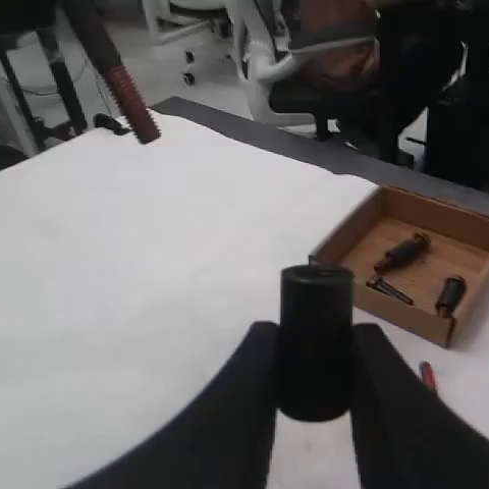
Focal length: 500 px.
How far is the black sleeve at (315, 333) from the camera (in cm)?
11.5
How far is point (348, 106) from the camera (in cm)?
166.8
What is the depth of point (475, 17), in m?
1.251
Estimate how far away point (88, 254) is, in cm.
57.8
